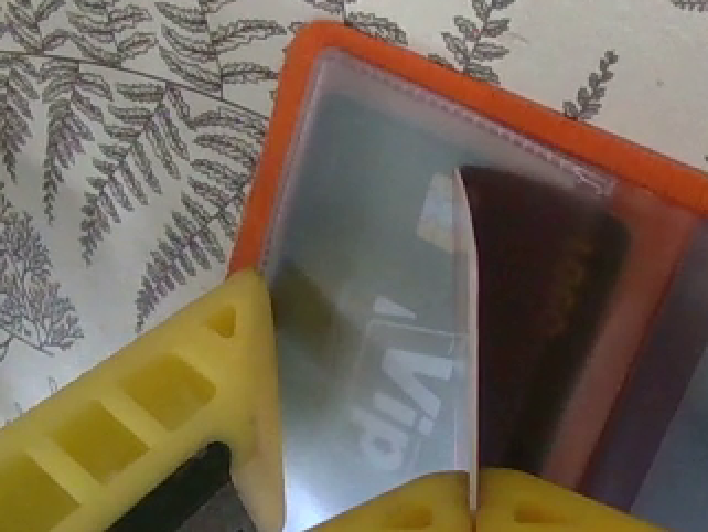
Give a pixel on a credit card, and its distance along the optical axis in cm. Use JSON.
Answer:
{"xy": [526, 321], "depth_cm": 12.7}

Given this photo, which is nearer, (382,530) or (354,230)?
(382,530)

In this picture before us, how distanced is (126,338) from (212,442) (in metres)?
0.074

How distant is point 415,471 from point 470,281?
0.131ft

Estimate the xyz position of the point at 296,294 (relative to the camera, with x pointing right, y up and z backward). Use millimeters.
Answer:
(-10, -5, -154)

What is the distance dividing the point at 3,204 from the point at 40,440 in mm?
97

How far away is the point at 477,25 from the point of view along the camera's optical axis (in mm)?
123

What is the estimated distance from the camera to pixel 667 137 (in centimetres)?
11.1

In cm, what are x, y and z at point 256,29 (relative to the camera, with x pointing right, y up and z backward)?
(-1.6, 4.0, -14.5)

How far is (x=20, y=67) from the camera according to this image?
0.181m

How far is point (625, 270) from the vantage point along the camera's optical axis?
0.117 meters

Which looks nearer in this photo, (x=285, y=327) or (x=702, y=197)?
(x=702, y=197)

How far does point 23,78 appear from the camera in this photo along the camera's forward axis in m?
0.181

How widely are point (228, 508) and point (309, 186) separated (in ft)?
0.176

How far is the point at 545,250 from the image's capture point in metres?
0.123

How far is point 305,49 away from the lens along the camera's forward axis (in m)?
0.140

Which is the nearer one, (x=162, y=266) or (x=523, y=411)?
(x=523, y=411)

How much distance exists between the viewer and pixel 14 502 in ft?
0.357
